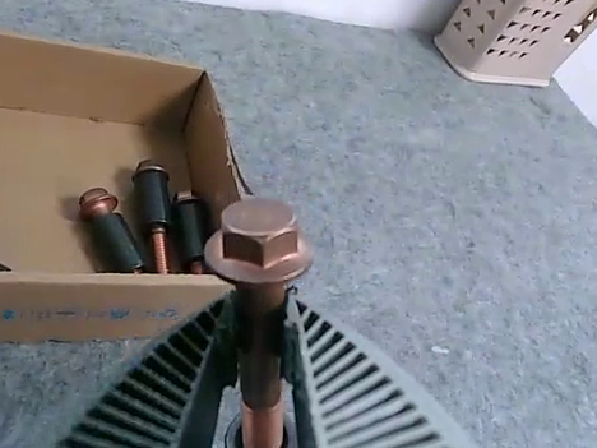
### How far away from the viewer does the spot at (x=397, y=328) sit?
Approx. 35cm.

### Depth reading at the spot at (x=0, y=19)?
Approx. 37cm.

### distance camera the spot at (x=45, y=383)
Approx. 24cm.

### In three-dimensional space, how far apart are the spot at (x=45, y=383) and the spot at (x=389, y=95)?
Approx. 39cm.

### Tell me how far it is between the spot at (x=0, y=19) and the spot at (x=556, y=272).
Approx. 44cm.

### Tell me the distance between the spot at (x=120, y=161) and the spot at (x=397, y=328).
Approx. 19cm.

